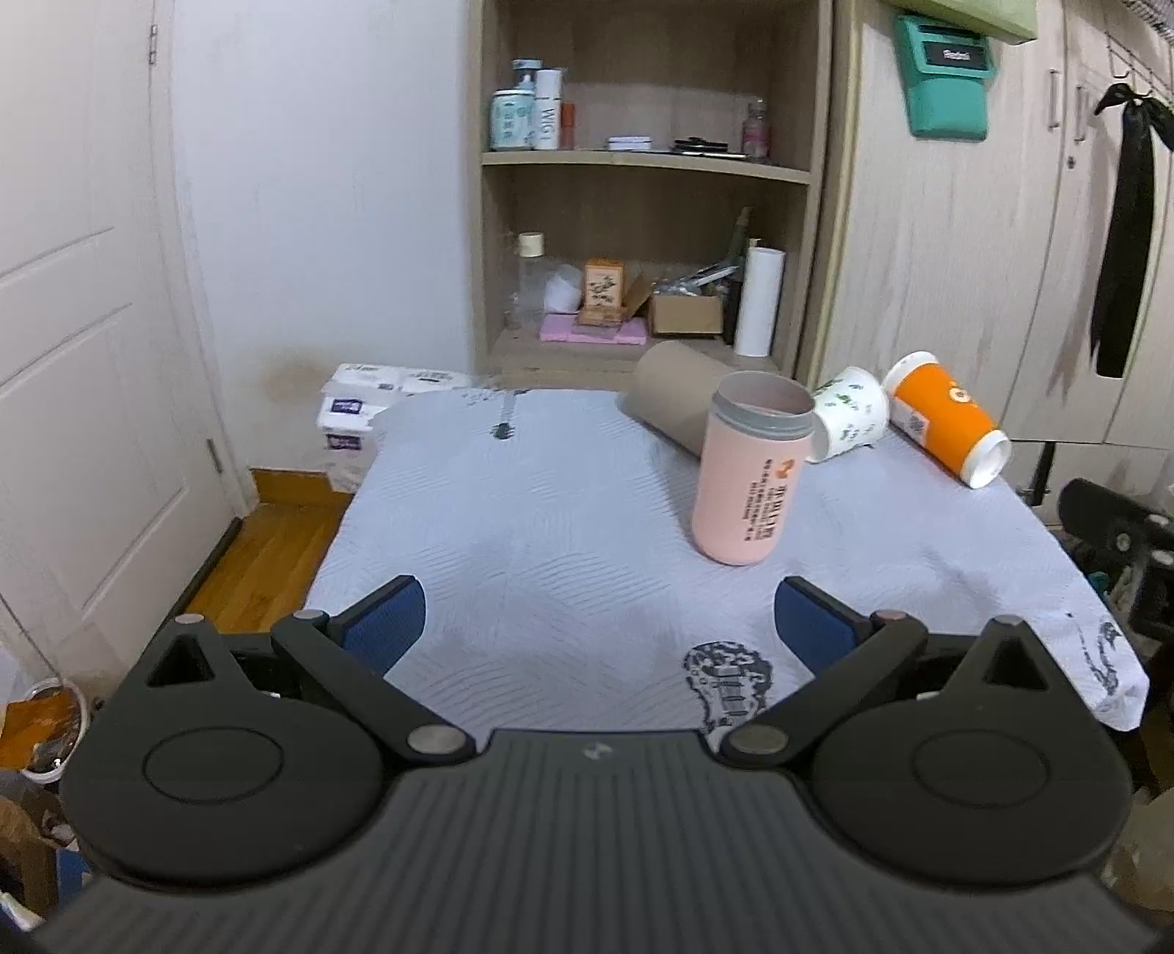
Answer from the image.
Making a collage where they overlap and the real depth order is kept, which of the pink cup at (760,425) or the orange paper cup at (935,412) goes behind?
A: the pink cup
B: the orange paper cup
=> B
Would turning the camera left swing it away from or toward the orange paper cup at (935,412)?
A: away from
B: toward
=> A
